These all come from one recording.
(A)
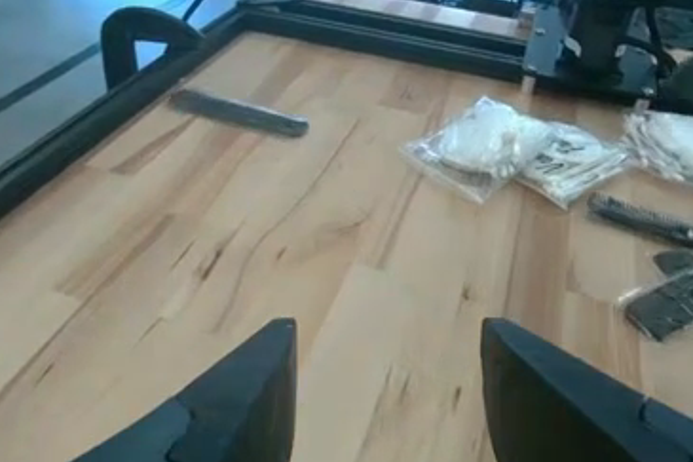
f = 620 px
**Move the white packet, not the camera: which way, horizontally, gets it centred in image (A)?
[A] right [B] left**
B

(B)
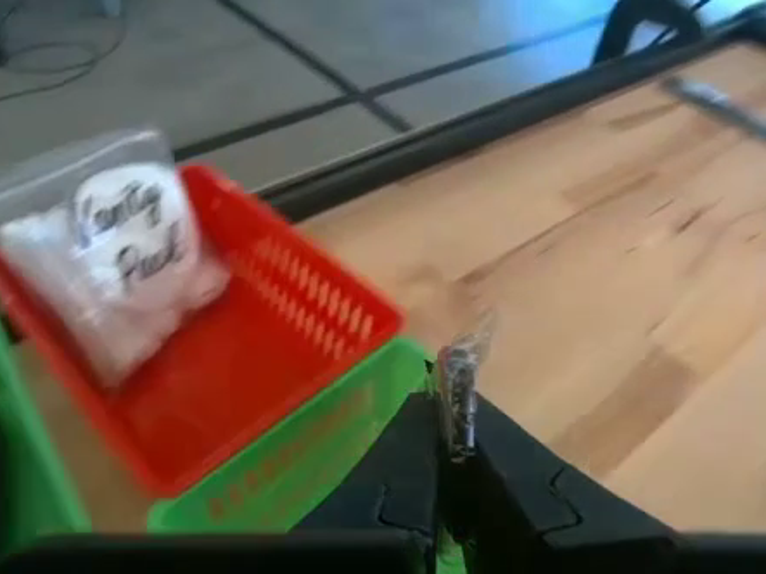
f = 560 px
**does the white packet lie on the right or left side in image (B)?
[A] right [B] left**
B

